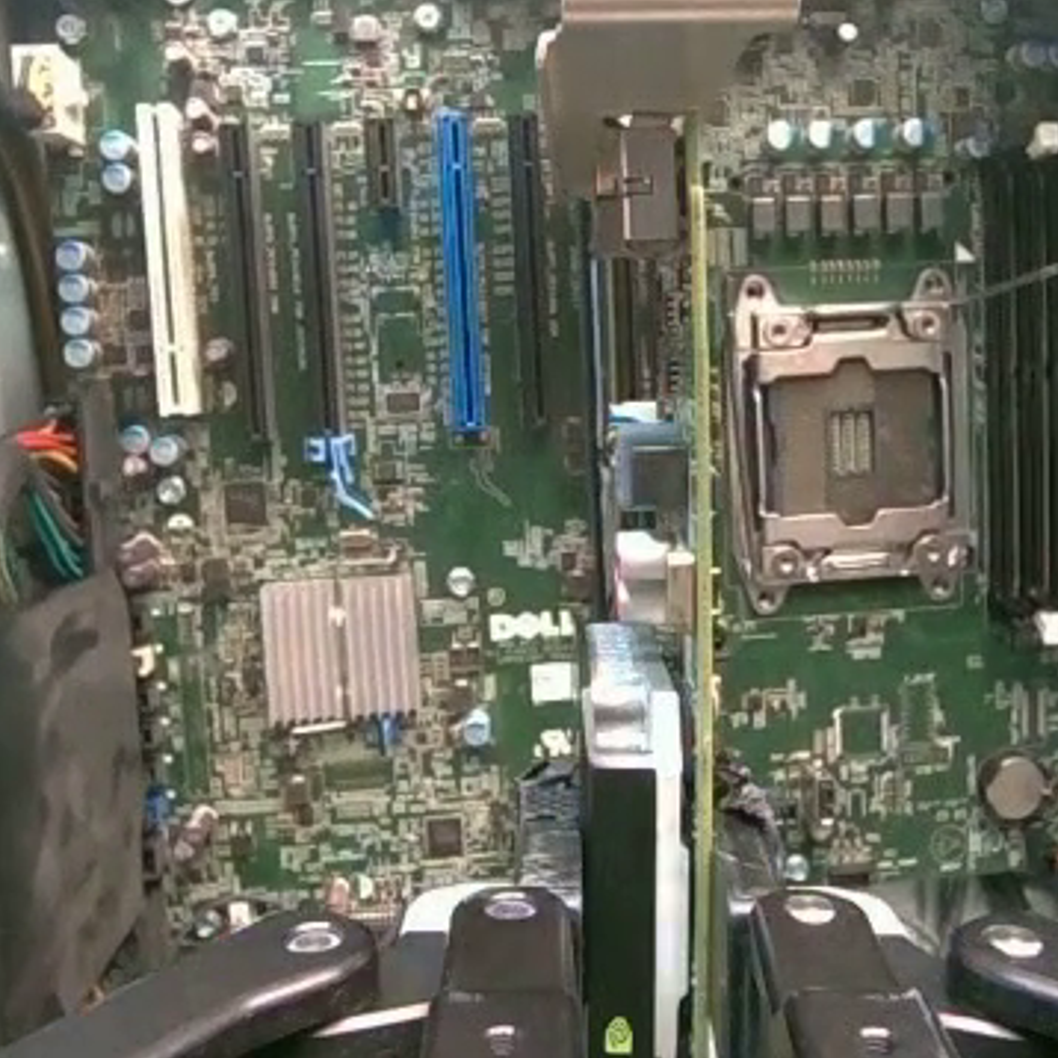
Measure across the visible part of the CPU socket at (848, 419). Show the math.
Actual size ≈ 8.4 cm
Edges: (845, 305), (854, 580)
Size in pixels = √((854 − 845)² + (580 − 305)²) = 275 px
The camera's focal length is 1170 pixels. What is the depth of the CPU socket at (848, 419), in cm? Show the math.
Depth = focal length × actual size / size in pixels = 1170 × 8.4 / 275 = 35.7 cm
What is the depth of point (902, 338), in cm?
35.5
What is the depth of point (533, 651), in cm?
35.4
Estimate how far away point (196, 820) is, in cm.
34.1
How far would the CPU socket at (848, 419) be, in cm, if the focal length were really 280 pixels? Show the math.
Depth = focal length × actual size / size in pixels = 280 × 8.4 / 275 = 8.6 cm
